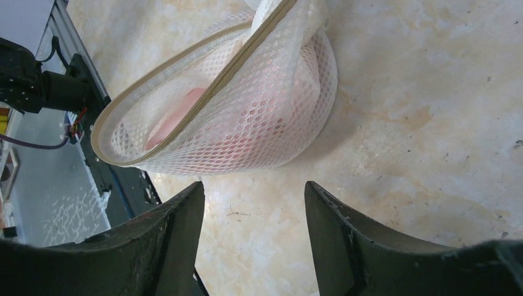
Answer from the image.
1. Is the fingertip distance to the laundry bag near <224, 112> shorter than 6 cm?
1: No 2: Yes
2
2. Please estimate how far the tan zipper near <233, 66> lies ahead of the gripper tips along its pointing axis.
1: 6.6 cm 2: 3.5 cm 3: 12.6 cm
2
3. What's the sideways correction so the jaws line up with the tan zipper near <233, 66>, in cm?
1.0 cm to the left.
